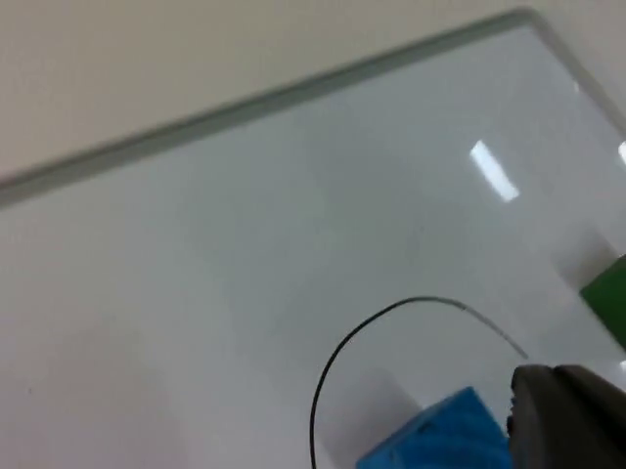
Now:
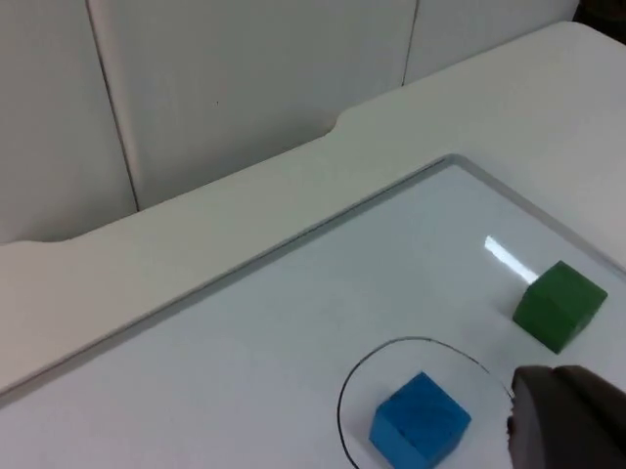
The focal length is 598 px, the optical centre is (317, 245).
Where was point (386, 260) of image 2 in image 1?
[414, 168]
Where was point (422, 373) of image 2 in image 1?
[469, 390]
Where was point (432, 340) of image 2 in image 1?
[467, 309]
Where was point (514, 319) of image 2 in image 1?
[582, 293]
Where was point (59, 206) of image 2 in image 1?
out of view
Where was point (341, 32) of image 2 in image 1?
out of view
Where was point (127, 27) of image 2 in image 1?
out of view
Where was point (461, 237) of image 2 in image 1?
[522, 153]
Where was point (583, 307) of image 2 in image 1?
out of view
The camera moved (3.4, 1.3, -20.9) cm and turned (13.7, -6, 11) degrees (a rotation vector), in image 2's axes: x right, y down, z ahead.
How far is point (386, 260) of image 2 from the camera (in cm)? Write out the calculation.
Match in image 1: (414, 168)
Lens distortion: small
With the camera's turn undone = (414, 168) rotated by (-13.7, 6, -11) degrees = (476, 287)
Shift in x = 476 - 386 = 90 px
Pixels from centre = 476 - 317 = 159 px
Depth = (focal length * move right - pixels from centre * move ahead) / shift = (598 * 3.4 - 159 * (-20.9)) / 90 = (2033.2 - (-3323.1)) / 90 = 5356.3 / 90 = 59.5 cm
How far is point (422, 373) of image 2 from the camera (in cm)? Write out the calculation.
Match in image 1: (469, 390)
Lens distortion: small
With the camera's turn undone = (469, 390) rotated by (-13.7, 6, -11) degrees = (598, 518)
Shift in x = 598 - 422 = 176 px
Pixels from centre = 598 - 317 = 281 px
Depth = (focal length * move right - pixels from centre * move ahead) / shift = (598 * 3.4 - 281 * (-20.9)) / 176 = (2033.2 - (-5872.9)) / 176 = 7906.1 / 176 = 44.9 cm
